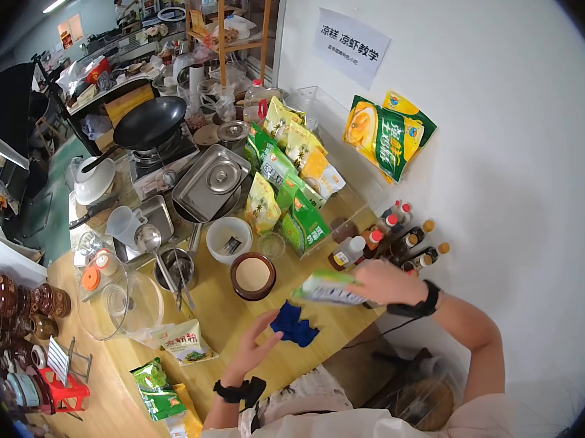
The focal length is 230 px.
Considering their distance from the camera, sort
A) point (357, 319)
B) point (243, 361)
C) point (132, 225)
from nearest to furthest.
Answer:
point (243, 361)
point (132, 225)
point (357, 319)

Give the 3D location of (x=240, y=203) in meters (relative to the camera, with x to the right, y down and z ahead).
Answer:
(-0.186, -0.057, 0.799)

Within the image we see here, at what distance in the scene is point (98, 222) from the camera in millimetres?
679

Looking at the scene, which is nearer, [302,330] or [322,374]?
[322,374]

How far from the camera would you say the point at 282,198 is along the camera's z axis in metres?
0.726

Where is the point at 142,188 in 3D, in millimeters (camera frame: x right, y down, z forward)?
(-576, -121, 722)

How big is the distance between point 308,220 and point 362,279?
1.070 ft

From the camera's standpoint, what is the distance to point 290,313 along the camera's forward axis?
668 mm

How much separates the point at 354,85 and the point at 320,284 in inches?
25.60

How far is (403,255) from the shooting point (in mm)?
744

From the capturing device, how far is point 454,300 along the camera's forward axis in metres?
0.266

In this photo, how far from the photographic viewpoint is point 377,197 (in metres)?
0.853

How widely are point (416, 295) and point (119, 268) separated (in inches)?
34.47

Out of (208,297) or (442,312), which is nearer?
(442,312)

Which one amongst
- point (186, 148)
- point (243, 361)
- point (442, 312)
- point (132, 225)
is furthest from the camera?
point (186, 148)

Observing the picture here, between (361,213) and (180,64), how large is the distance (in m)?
1.436

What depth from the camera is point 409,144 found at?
0.539 metres

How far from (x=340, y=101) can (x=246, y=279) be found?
2.272 feet

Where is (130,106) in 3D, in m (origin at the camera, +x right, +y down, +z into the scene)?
(-1.624, -1.135, 1.607)

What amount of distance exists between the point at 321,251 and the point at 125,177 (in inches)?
36.98

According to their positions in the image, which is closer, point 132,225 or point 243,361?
point 243,361

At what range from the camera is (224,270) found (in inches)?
28.68

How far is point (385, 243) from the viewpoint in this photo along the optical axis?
746 mm
